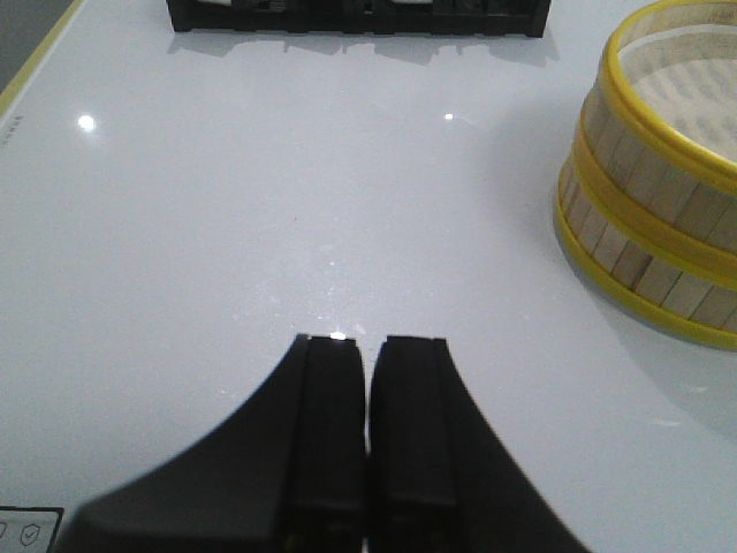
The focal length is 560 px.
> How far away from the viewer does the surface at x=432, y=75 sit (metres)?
In this image, the depth of the surface at x=432, y=75 is roughly 0.572 m.
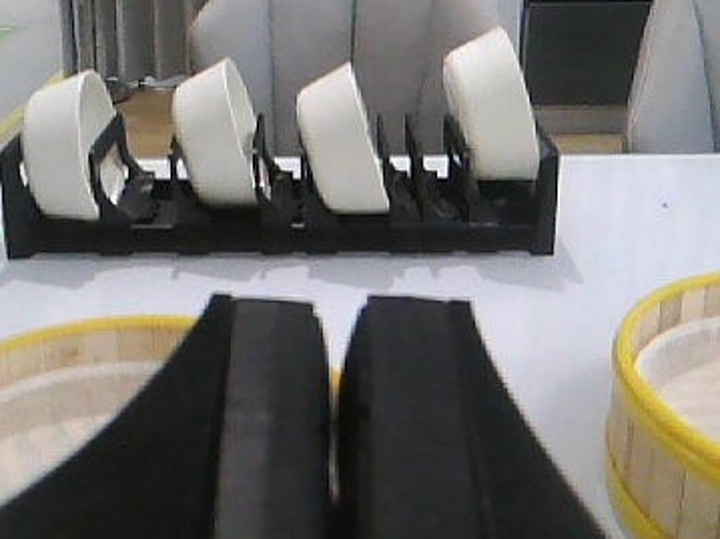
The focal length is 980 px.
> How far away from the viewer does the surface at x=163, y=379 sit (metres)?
In this image, the depth of the surface at x=163, y=379 is roughly 0.096 m.
